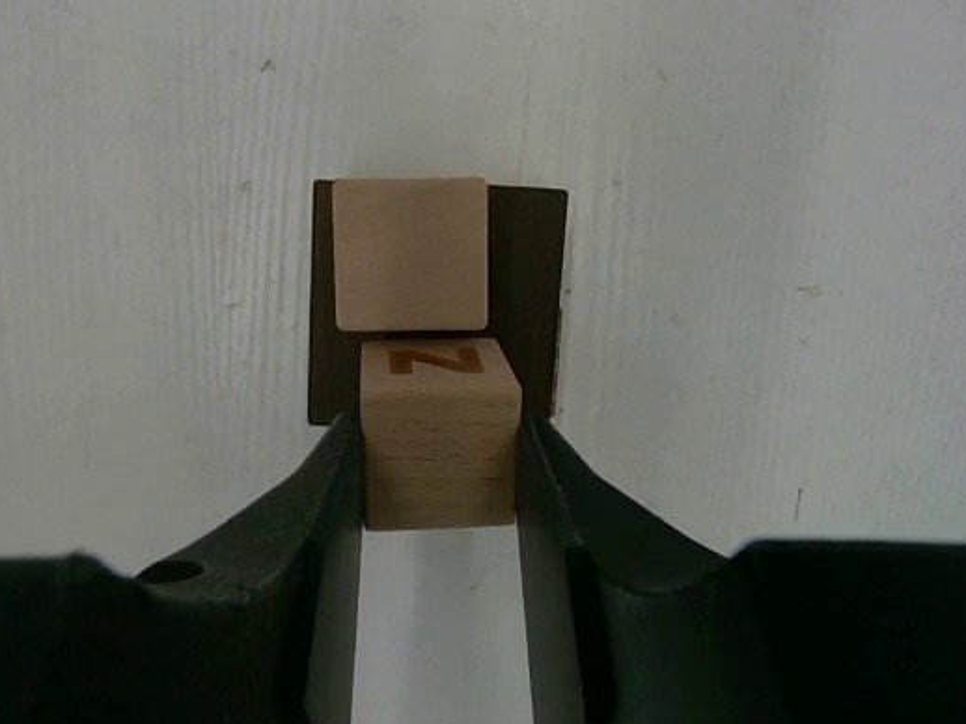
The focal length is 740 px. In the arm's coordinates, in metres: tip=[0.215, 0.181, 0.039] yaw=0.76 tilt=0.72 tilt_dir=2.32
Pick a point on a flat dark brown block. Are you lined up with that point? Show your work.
Flat dark brown block: pixel (532, 286)
Where the gripper would land if it went straight down: (448, 413)
Gap right in the image ~ 0.020 m
Gap up in the image ~ 0.024 m
Image right, in the arm's axes = (cos(yaw), sin(yaw)) = (cos(0.76), sin(0.76)) = (0.725, 0.689)
Image up, in the arm's axes = (-sin(yaw), cos(yaw)) = (-0.689, 0.725)
Move = gap right * image right + gap up * image up = 0.020 * (0.725, 0.689) + 0.024 * (-0.689, 0.725) = (-0.002, 0.031) m
New position = tip + move = (0.215, 0.181) + (-0.002, 0.031) = (0.213, 0.212) m
Distance to move = sqrt((-0.002)**2 + 0.031**2) = 0.031 m
Lined up (within 0.02 m)? 0.031 >= 0.02, so no
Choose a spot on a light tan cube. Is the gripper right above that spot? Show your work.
Light tan cube: pixel (407, 252)
Where the gripper would land if it went straight down: (448, 413)
Gap right in the image ~ -0.009 m
Gap up in the image ~ 0.033 m
Image right, in the arm's axes = (cos(yaw), sin(yaw)) = (cos(0.76), sin(0.76)) = (0.725, 0.689)
Image up, in the arm's axes = (-sin(yaw), cos(yaw)) = (-0.689, 0.725)
Move = gap right * image right + gap up * image up = -0.009 * (0.725, 0.689) + 0.033 * (-0.689, 0.725) = (-0.029, 0.018) m
New position = tip + move = (0.215, 0.181) + (-0.029, 0.018) = (0.186, 0.199) m
Distance to move = sqrt((-0.029)**2 + 0.018**2) = 0.034 m
Lined up (within 0.02 m)? 0.034 >= 0.02, so no
